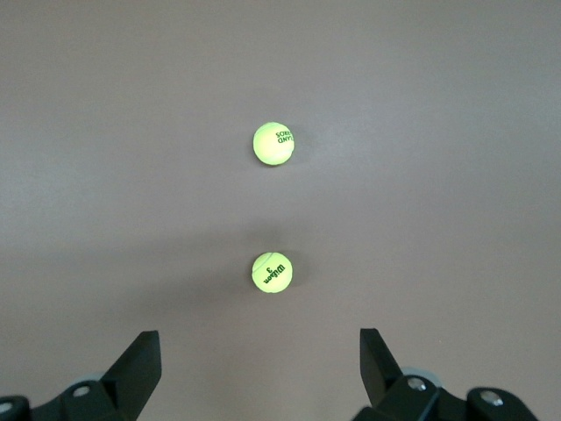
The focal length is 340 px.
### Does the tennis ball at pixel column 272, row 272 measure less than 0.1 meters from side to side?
Yes

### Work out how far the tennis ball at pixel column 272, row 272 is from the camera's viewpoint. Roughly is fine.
0.55 meters

